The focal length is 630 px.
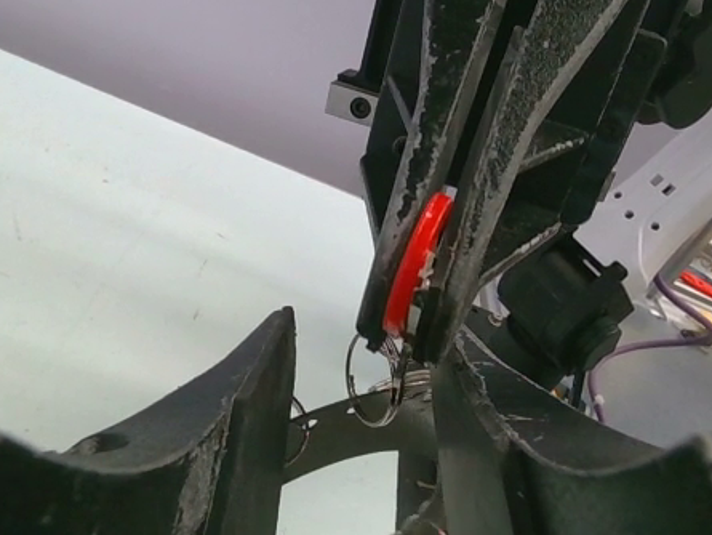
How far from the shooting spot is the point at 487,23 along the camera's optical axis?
0.356 ft

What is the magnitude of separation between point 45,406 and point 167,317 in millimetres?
106

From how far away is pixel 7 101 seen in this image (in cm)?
56.7

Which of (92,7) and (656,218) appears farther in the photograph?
(92,7)

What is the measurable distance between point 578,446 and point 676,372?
691mm

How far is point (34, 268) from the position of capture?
1.406ft

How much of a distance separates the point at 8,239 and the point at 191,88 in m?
0.338

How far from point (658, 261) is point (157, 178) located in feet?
1.375

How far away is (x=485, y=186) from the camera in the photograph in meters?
0.099

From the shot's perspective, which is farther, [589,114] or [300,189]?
[300,189]

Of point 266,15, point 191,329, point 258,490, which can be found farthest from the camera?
point 266,15

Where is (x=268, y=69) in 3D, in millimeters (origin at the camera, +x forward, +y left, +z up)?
(697, 99, 223)

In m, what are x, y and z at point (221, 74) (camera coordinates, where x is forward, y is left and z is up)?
(0.705, 0.153, 0.219)

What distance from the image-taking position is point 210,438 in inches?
2.96

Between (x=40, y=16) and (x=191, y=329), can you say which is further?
(x=40, y=16)

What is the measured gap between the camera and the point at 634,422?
57.0cm

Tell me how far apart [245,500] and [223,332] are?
0.375 meters

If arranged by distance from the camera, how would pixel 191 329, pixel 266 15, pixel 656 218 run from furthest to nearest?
pixel 266 15
pixel 191 329
pixel 656 218

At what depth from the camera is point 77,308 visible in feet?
1.371

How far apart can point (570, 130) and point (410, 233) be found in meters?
0.068

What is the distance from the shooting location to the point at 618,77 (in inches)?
5.51

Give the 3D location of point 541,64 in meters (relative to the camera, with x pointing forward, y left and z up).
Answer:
(0.105, -0.032, 0.035)

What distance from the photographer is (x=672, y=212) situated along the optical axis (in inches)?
15.95
